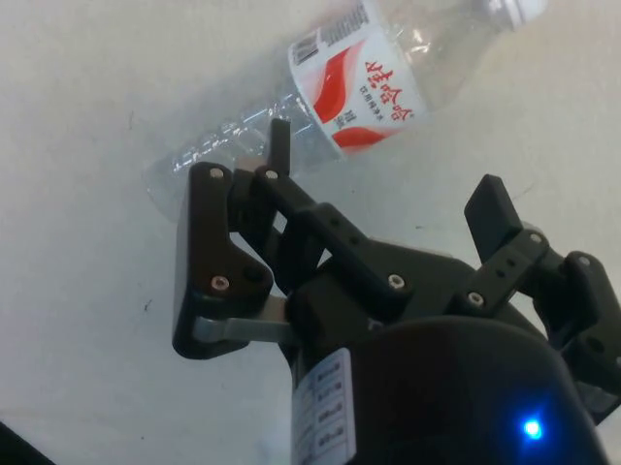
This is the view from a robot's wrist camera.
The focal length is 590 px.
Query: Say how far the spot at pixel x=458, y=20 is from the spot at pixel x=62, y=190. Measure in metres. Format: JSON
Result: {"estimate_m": 0.272}
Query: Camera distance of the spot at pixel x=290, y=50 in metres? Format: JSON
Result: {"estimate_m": 0.303}
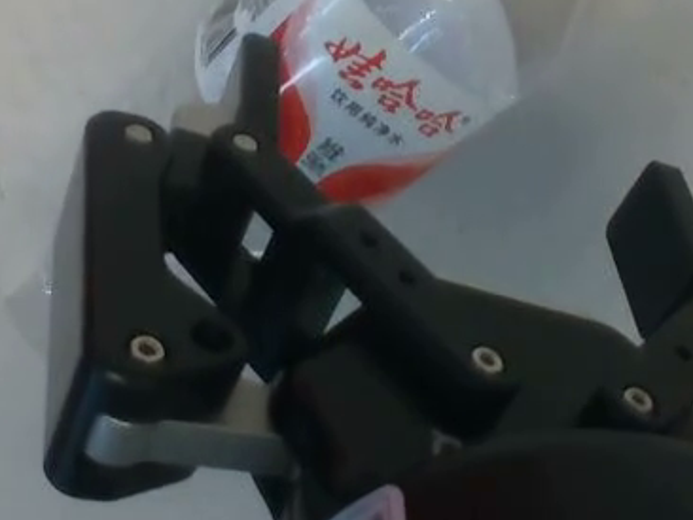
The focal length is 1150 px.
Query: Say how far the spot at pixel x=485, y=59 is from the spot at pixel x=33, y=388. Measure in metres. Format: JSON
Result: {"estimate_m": 0.266}
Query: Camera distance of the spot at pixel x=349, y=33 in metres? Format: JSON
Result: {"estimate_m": 0.249}
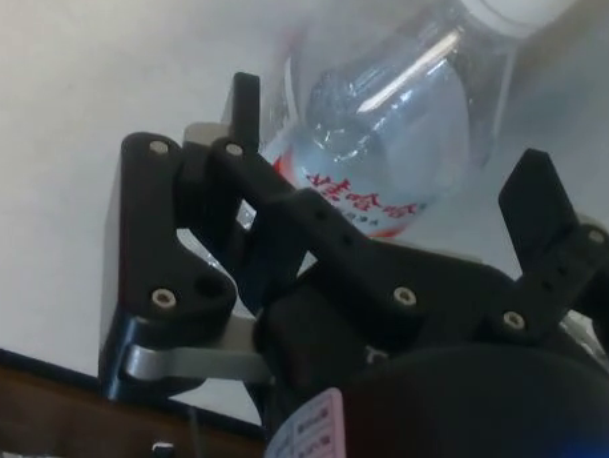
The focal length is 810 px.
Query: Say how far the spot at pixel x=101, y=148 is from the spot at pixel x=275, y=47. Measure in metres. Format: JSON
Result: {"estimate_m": 0.107}
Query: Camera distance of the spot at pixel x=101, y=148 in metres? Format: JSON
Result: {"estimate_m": 0.350}
